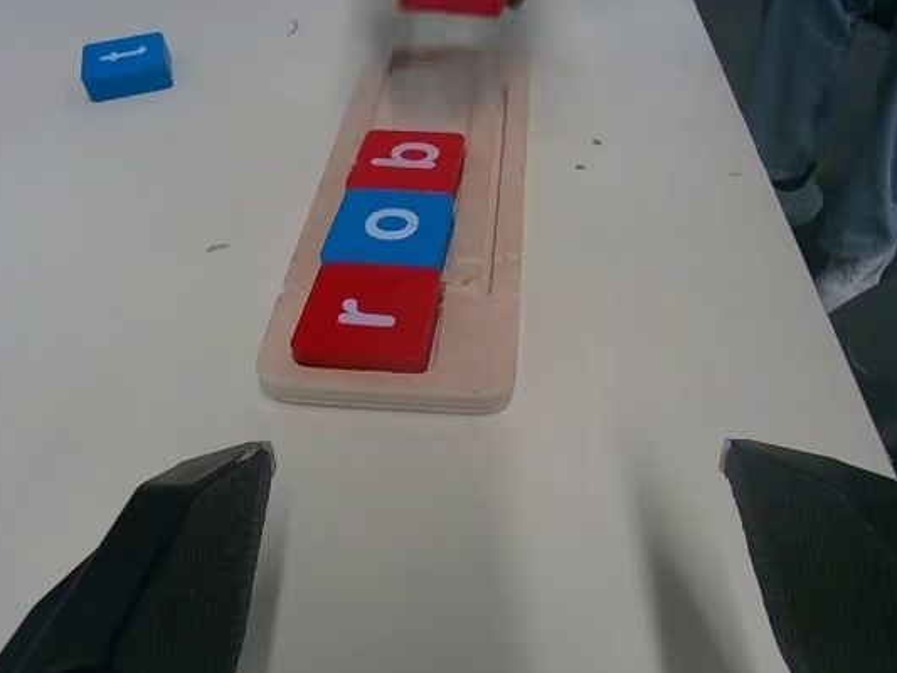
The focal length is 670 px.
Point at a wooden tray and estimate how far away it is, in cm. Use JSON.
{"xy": [470, 93], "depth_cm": 23.6}
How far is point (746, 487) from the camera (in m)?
0.099
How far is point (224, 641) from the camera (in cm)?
8.3
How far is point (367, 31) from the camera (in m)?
0.276
